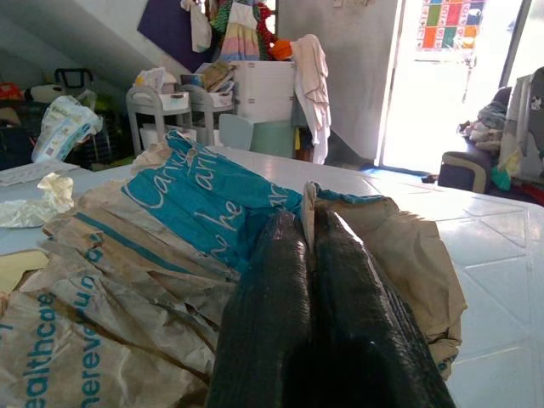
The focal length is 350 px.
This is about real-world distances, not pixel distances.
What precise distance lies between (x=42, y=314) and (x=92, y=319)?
11mm

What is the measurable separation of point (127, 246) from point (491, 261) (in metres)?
0.43

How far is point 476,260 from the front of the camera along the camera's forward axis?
16.00 inches

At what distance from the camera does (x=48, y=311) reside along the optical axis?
8.7 centimetres

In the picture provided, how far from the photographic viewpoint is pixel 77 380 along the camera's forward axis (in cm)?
7.9

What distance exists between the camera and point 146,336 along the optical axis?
0.298 feet

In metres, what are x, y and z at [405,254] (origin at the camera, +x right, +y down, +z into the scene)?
(0.037, 0.014, 0.092)

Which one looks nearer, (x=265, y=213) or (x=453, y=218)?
(x=265, y=213)

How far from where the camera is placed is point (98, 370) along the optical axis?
0.08m

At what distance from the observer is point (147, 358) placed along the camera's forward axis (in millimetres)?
87

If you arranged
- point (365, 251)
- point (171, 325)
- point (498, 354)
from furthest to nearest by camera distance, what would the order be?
point (498, 354)
point (171, 325)
point (365, 251)

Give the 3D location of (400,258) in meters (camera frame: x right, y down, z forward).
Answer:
(0.035, 0.016, 0.092)

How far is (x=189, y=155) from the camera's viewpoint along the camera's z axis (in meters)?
0.12

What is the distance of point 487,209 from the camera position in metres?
0.56

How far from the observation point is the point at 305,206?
9.0 cm

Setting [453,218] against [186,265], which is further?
[453,218]

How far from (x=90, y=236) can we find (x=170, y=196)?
0.085 feet

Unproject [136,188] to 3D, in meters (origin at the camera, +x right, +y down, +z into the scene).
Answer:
(-0.043, -0.004, 0.110)

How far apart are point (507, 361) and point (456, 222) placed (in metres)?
0.28

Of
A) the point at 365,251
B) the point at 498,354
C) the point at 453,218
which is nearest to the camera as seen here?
the point at 365,251

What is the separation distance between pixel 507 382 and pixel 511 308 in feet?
0.33

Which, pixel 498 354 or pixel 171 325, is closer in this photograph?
pixel 171 325
